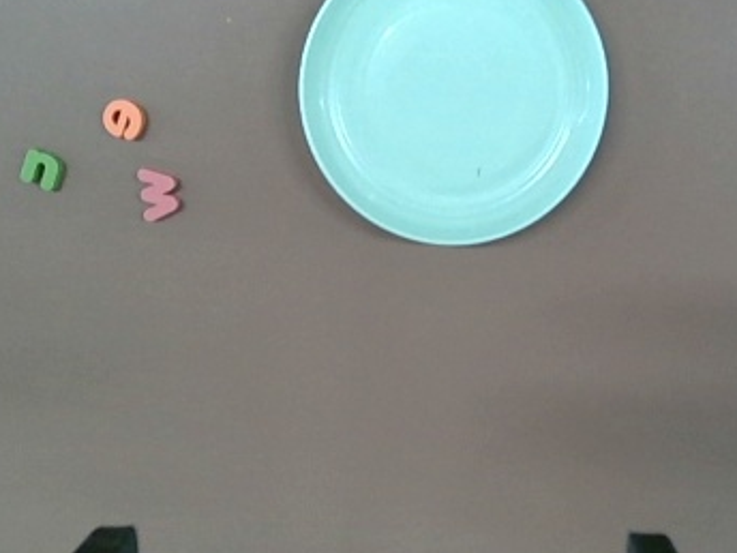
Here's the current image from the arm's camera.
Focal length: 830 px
> Tell me the distance from the camera to the spot at <723, 54>.
1) 20.9 inches 2) 40.0 inches
1) 20.9 inches
> distance from camera to the spot at <620, 449>?
1) 37.3 inches 2) 23.5 inches 3) 9.3 inches 4) 14.8 inches
2) 23.5 inches
> how far the spot at <558, 350> from the spot at <723, 54>
1) 18.1 inches 2) 9.1 inches
2) 9.1 inches
> Give me the range from the camera to the spot at <142, 545>.
1) 43.8 inches 2) 25.4 inches
2) 25.4 inches
> Distance from the spot at <196, 399> to the spot at <620, 449>?
1) 12.2 inches 2) 22.7 inches
1) 12.2 inches
> what depth is the spot at <33, 436> at
1) 94.7 inches 2) 48.6 inches 3) 24.9 inches 4) 12.8 inches
3) 24.9 inches
